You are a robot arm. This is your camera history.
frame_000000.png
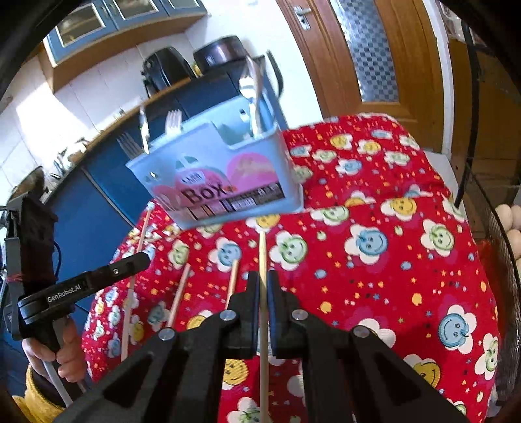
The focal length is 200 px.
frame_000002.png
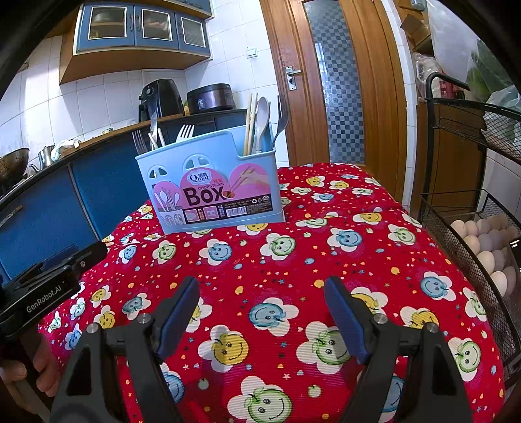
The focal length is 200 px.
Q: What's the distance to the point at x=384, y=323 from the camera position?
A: 6.6 cm.
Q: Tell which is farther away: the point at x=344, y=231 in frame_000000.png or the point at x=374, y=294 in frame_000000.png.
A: The point at x=344, y=231 in frame_000000.png.
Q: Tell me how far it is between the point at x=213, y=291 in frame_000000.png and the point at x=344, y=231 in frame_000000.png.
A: 14.4 cm.
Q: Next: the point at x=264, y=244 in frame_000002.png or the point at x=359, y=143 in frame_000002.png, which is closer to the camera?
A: The point at x=264, y=244 in frame_000002.png.
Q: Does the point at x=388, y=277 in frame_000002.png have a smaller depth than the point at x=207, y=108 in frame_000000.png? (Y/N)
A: Y.
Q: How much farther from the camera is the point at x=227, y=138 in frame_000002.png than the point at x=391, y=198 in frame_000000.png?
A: 2.9 cm.
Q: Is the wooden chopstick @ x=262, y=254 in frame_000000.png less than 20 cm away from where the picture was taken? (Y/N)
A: Y.
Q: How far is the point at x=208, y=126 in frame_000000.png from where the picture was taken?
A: 16.0 cm.
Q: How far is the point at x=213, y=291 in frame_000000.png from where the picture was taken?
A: 19.7 cm.
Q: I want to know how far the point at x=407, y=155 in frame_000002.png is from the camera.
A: 102.5 cm.
